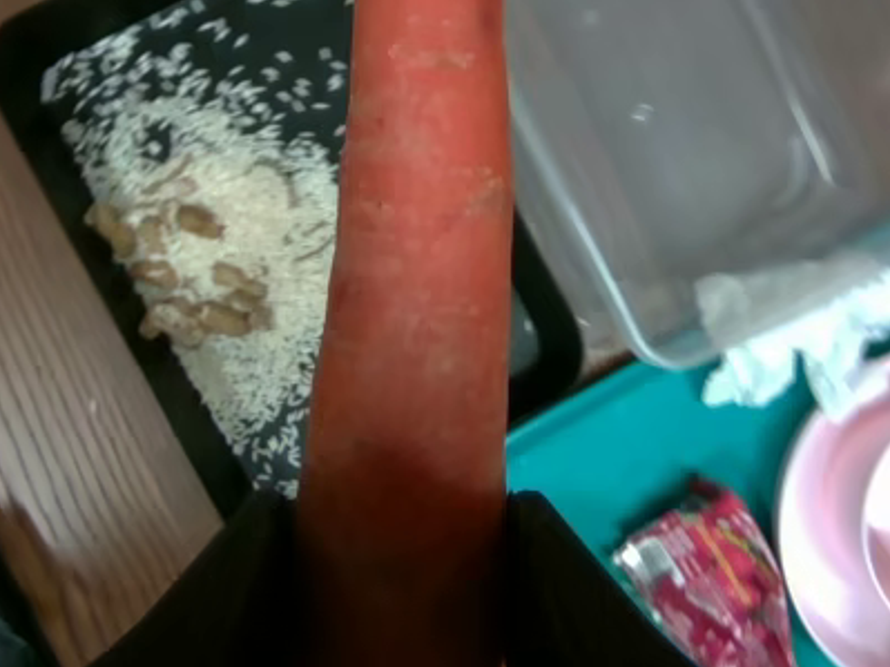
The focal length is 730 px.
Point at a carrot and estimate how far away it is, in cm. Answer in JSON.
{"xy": [402, 482], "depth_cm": 8.1}
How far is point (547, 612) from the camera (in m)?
0.065
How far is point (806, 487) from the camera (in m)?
0.365
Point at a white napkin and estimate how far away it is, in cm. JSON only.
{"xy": [828, 335], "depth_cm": 36.1}
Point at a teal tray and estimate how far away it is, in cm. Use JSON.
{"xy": [610, 453], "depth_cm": 37.8}
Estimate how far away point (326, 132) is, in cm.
36.6
